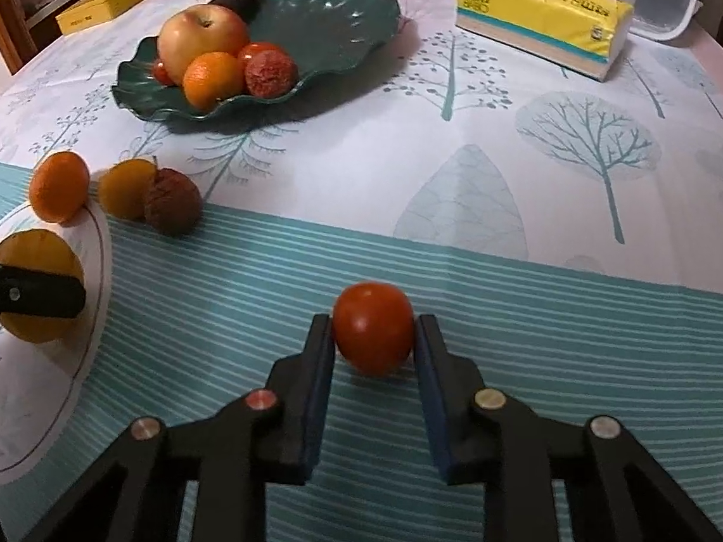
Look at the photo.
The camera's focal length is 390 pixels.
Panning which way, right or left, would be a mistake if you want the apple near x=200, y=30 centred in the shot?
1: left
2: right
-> 2: right
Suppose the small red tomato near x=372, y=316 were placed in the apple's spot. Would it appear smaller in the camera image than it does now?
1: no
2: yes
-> 2: yes
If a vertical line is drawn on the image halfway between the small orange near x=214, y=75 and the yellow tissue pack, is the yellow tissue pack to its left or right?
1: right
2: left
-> 1: right
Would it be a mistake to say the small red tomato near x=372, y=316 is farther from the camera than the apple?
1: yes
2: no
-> 1: yes
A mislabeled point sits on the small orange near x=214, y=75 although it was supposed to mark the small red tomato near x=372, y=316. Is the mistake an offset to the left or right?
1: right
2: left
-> 2: left
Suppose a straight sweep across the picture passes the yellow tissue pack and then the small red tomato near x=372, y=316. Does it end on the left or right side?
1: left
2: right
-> 1: left
